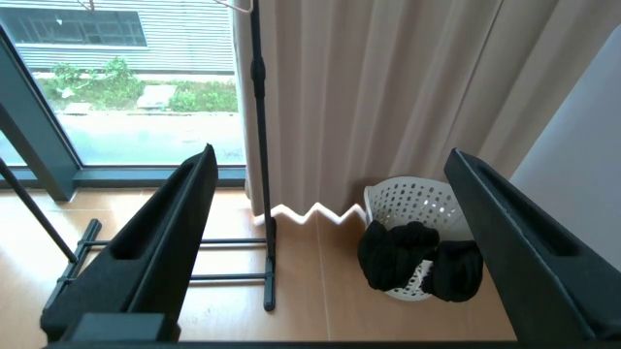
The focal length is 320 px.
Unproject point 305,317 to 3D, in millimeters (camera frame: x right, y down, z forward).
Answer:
(-12, 479, 1046)

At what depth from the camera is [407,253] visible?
2.937ft

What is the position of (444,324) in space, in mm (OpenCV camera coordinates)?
(463, 510, 1056)

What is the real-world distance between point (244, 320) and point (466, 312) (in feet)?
2.520

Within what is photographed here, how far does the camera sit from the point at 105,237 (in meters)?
1.253

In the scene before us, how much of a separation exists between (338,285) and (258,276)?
0.288 meters

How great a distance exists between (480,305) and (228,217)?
1.014 metres

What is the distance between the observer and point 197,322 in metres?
1.017

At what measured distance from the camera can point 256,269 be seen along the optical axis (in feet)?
3.810

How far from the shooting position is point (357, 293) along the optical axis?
1111 mm

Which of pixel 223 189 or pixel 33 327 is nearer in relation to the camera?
pixel 33 327

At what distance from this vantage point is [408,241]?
93.4 cm

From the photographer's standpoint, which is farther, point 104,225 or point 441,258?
point 104,225

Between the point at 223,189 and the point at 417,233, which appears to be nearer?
the point at 417,233

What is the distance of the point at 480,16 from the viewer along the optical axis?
30.60 inches

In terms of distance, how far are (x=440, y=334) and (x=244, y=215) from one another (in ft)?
2.785

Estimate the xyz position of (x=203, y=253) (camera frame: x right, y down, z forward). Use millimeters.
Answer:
(-407, 304, 1205)

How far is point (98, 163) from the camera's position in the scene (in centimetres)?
152.3

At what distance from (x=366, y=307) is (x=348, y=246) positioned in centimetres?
24.0

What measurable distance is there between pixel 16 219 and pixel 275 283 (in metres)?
1.133

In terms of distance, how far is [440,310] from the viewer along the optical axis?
3.573ft
